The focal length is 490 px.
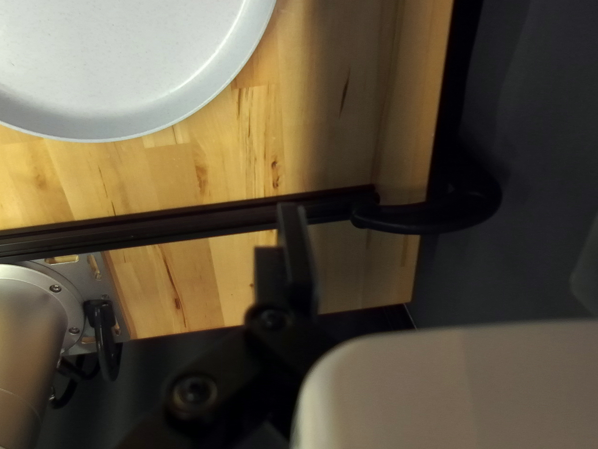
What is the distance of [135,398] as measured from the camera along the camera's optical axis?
62.7cm

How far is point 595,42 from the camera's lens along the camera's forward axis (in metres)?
0.352

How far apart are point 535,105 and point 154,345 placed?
0.552m

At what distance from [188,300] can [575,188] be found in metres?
0.333

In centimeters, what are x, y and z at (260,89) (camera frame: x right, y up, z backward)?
(-2.8, 9.6, -35.5)

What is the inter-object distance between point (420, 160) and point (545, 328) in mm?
346

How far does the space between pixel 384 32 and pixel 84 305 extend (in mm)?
343

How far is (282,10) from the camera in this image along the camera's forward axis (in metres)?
0.326

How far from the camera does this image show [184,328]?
48.9 centimetres

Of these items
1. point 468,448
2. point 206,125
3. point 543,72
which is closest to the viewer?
point 468,448

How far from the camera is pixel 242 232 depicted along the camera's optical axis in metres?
0.411

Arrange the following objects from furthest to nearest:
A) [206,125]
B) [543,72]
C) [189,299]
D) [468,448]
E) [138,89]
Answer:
[189,299] > [543,72] > [206,125] > [138,89] > [468,448]

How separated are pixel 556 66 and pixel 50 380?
0.448 metres

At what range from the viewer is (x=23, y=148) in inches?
13.59

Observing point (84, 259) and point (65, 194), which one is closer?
point (65, 194)

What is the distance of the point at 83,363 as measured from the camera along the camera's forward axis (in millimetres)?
494

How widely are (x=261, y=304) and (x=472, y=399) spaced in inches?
1.97

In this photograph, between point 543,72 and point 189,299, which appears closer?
point 543,72

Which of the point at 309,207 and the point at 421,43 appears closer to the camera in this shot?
the point at 421,43

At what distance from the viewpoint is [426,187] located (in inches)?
17.09

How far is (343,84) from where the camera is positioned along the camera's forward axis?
365 millimetres

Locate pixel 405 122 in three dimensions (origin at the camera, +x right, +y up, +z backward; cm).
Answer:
(8.0, 7.8, -39.3)

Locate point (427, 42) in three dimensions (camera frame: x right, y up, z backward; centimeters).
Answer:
(8.8, 12.6, -35.8)
